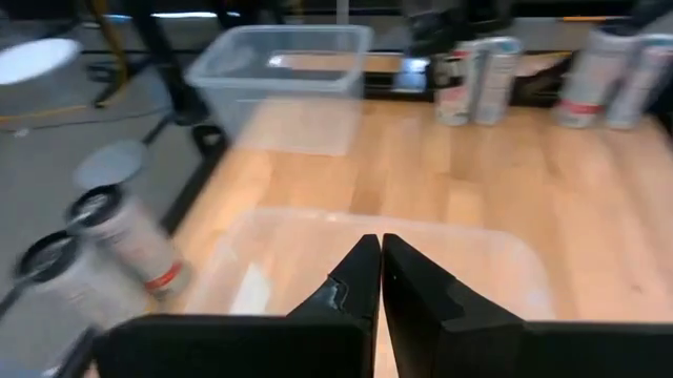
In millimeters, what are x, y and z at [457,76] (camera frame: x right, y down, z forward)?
(161, -158, 461)

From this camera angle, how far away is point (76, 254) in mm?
291

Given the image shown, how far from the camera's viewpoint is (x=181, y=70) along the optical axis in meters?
2.080

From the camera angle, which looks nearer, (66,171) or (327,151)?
(327,151)

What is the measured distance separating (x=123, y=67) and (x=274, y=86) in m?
2.836

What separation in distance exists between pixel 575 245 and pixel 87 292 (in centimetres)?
53.4

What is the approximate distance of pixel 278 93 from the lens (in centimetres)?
48.2

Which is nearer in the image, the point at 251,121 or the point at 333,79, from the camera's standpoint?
the point at 251,121

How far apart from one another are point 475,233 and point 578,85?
0.301 metres

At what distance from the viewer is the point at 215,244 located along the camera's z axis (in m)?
0.474

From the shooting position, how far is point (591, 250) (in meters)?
0.415

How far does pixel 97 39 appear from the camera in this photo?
9.979ft

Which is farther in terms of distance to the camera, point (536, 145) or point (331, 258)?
point (536, 145)

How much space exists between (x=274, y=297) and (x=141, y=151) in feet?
6.541

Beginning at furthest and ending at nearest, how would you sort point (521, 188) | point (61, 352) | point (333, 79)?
point (333, 79) → point (521, 188) → point (61, 352)

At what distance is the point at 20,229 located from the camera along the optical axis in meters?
1.690

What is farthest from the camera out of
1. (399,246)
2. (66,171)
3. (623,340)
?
(66,171)

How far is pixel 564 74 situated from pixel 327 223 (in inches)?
18.41

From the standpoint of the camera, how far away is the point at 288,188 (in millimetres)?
531

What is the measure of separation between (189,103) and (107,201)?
211.9 cm

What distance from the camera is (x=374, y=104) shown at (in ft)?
2.156

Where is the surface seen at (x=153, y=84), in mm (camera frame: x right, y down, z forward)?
(-1413, -818, 2559)

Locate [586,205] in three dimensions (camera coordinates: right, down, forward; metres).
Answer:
(0.337, 0.018, 0.461)
